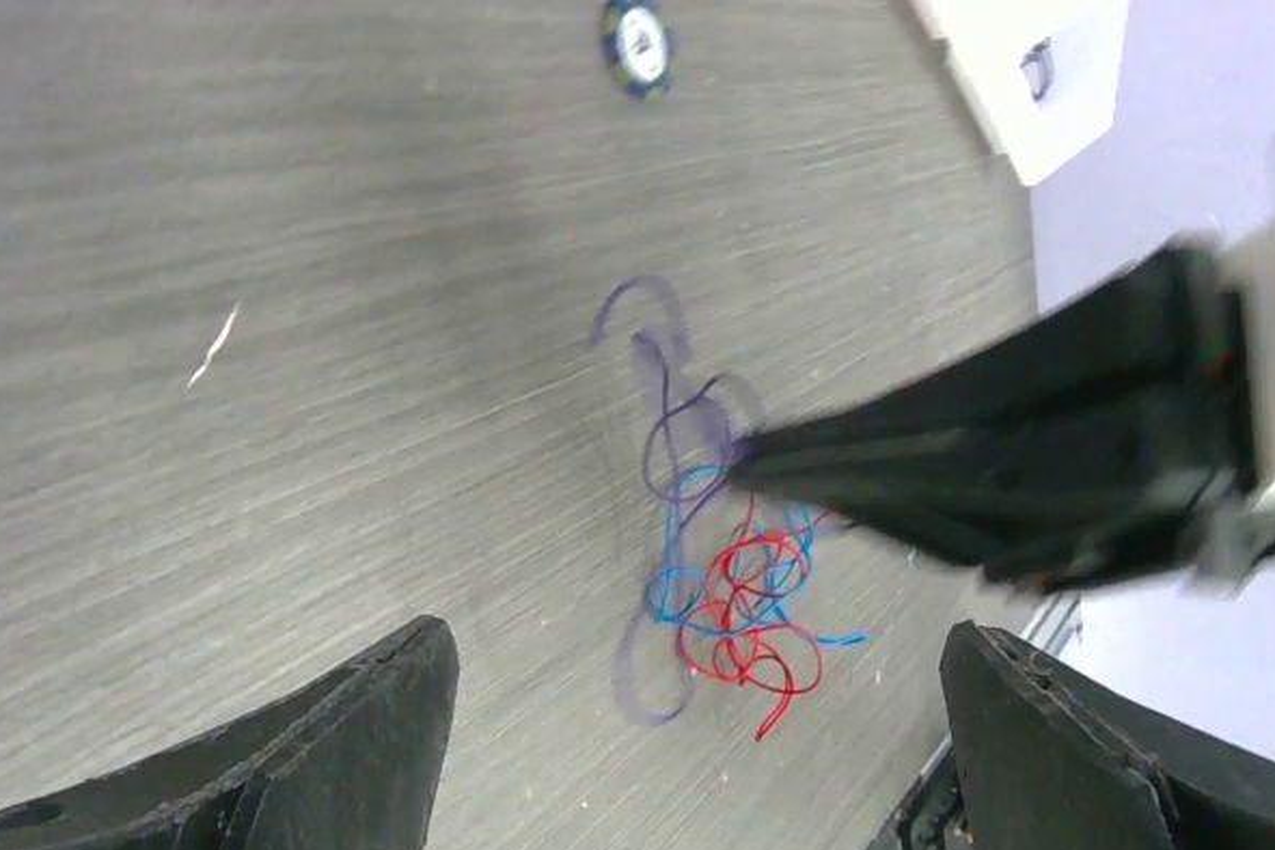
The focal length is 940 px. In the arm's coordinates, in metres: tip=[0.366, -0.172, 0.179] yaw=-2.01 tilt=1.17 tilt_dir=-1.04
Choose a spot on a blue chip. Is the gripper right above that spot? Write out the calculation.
Blue chip: pixel (639, 76)
Spot straight below the gripper: (218, 583)
Offset right in the picture ≈ 0.158 m
Offset up in the picture ≈ 0.193 m
Picture right, in the arm's axes = (cos(yaw), sin(yaw)) = (cos(-2.01), sin(-2.01)) = (-0.425, -0.905)
Picture up, in the arm's axes = (-sin(yaw), cos(yaw)) = (0.905, -0.425)
Move = offset right × picture right + offset up × picture up = 0.158 × (-0.425, -0.905) + 0.193 × (0.905, -0.425) = (0.108, -0.225) m
Target = tip + move = (0.366, -0.172) + (0.108, -0.225) = (0.474, -0.397) m
Distance to move = √(0.108² + (-0.225)²) = 0.250 m
Lined up (within 0.02 m)? 0.250 ≥ 0.02, so no
